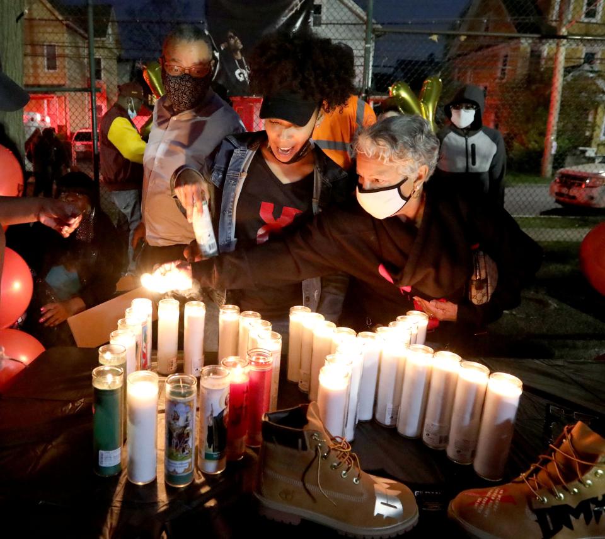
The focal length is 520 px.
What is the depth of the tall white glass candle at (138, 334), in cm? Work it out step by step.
Edge pixels: (129, 318), (137, 370)
Real span ≈ 22.2 cm
Apparent span = √((137 - 129)² + (370 - 318)²) = 53 px
Depth = focal length × real span / apparent span = 520 × 22.2 / 53 = 217.8 cm
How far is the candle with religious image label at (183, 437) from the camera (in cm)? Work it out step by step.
Edge pixels: (181, 374), (180, 487)
Real span ≈ 35.9 cm
Apparent span = √((181 - 180)² + (487 - 374)²) = 113 px
Depth = focal length × real span / apparent span = 520 × 35.9 / 113 = 165.2 cm
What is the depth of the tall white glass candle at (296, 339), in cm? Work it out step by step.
Edge pixels: (301, 306), (288, 381)
Real span ≈ 35.1 cm
Apparent span = √((301 - 288)² + (381 - 306)²) = 76 px
Depth = focal length × real span / apparent span = 520 × 35.1 / 76 = 240.2 cm
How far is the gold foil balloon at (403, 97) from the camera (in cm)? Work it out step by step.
Edge pixels: (393, 83), (422, 116)
Real span ≈ 38.3 cm
Apparent span = √((422 - 393)² + (116 - 83)²) = 44 px
Depth = focal length × real span / apparent span = 520 × 38.3 / 44 = 452.6 cm
